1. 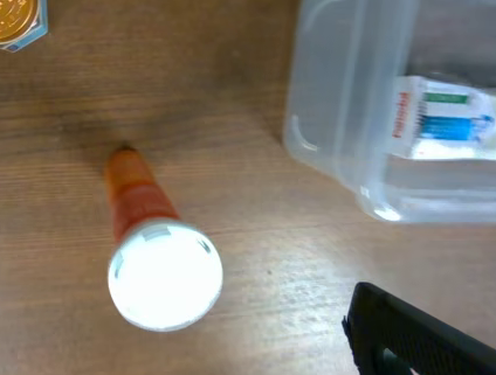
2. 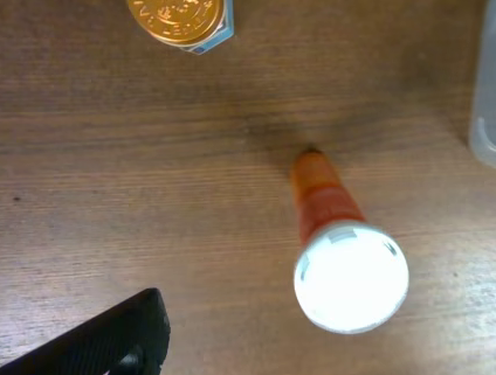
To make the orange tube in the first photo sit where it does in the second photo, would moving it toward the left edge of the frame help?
No
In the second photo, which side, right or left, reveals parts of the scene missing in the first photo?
Left
